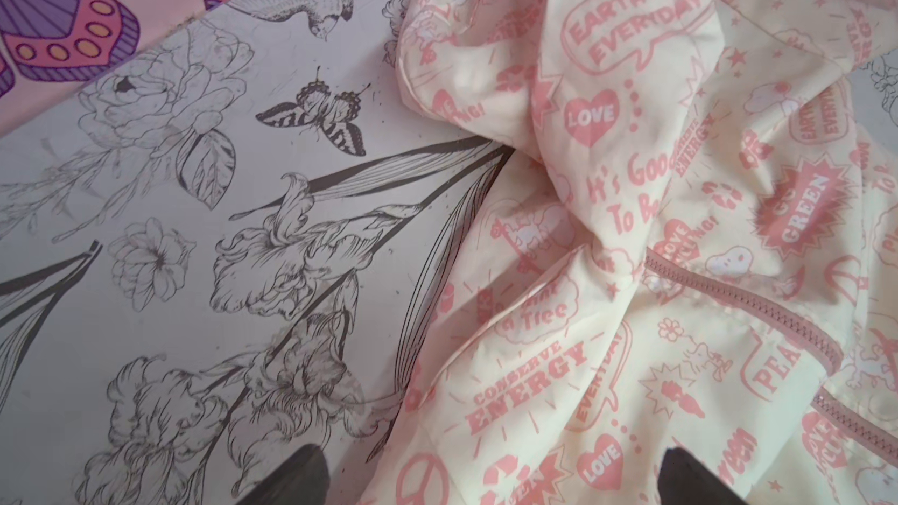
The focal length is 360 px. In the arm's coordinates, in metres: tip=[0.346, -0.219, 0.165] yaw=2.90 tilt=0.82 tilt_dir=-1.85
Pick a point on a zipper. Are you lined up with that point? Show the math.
Zipper: pixel (779, 320)
Where the gripper would land if lowered straight down: (489, 435)
Offset right in the image ≈ 0.178 m
Offset up in the image ≈ 0.059 m
Image right, in the arm's axes = (cos(yaw), sin(yaw)) = (cos(2.90), sin(2.90)) = (-0.971, 0.239)
Image up, in the arm's axes = (-sin(yaw), cos(yaw)) = (-0.239, -0.971)
Move = offset right × image right + offset up × image up = 0.178 × (-0.971, 0.239) + 0.059 × (-0.239, -0.971) = (-0.187, -0.015) m
Goal = tip + move = (0.346, -0.219) + (-0.187, -0.015) = (0.159, -0.234) m
Distance to move = √((-0.187)² + (-0.015)²) = 0.188 m
Lined up (within 0.02 m)? 0.188 ≥ 0.02, so no
